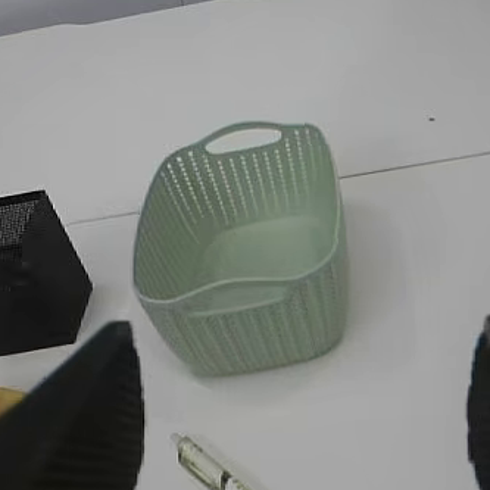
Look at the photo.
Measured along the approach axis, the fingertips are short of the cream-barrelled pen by 25 cm.
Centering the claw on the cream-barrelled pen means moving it 6 cm to the left and 28 cm down.
